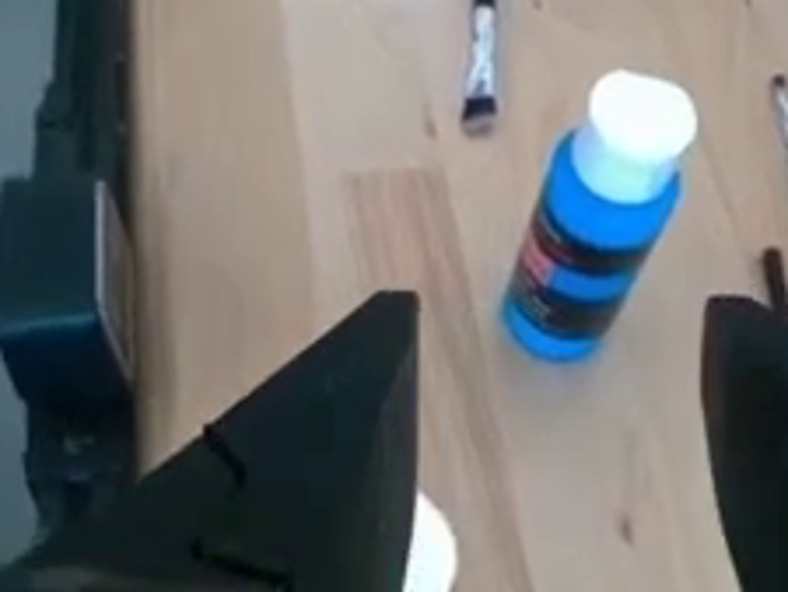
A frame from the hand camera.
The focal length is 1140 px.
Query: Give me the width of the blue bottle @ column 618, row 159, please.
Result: 1.2 in.
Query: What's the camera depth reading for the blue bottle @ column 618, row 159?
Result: 10.8 in.
